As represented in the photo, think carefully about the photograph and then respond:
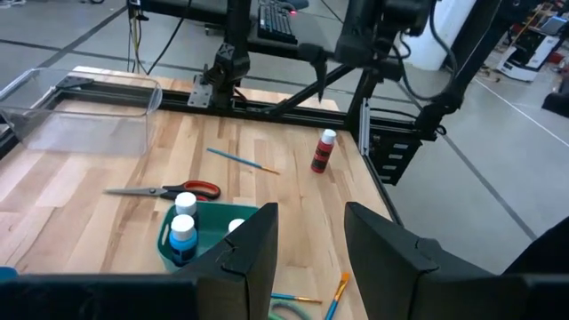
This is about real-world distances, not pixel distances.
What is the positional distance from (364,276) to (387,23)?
0.483 meters

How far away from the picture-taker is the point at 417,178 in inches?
87.27

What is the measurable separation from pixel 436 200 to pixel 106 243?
6.935 feet

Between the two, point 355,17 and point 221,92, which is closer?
point 355,17

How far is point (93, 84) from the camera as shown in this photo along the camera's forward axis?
28.00 inches

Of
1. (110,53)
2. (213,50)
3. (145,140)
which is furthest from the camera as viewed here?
(213,50)

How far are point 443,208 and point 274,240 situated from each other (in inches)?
87.22

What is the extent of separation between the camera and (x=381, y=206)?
1.985 feet

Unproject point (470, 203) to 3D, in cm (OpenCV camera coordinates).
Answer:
(135.1, 29.6, 209.9)

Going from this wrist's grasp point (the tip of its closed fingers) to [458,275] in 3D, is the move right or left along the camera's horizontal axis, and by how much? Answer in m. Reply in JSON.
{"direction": "right", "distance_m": 0.024}

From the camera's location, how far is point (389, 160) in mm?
890

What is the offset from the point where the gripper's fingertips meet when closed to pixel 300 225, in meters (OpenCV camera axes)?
(0.015, 0.095, 0.414)

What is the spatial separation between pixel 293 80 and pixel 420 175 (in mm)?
1589

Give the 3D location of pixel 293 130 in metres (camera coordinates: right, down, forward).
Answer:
(0.018, -0.087, 0.768)

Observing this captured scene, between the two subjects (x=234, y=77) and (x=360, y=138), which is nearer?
(x=234, y=77)

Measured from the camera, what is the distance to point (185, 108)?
0.724 m

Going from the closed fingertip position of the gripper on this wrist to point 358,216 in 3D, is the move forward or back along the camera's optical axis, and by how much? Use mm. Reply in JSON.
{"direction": "back", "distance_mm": 18}

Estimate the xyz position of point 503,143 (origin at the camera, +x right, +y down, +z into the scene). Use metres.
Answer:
(2.261, -0.201, 2.974)

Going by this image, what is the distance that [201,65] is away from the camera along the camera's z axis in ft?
9.749

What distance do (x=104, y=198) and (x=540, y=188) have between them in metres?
3.160

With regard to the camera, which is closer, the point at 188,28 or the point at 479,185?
the point at 479,185

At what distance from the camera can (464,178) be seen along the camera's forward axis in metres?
2.333

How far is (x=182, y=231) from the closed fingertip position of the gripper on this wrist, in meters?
0.283

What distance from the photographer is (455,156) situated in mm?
2571

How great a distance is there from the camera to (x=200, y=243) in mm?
450

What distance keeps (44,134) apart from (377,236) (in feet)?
2.124

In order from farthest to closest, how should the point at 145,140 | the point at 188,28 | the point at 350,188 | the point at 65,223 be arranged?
the point at 188,28 > the point at 350,188 > the point at 145,140 > the point at 65,223
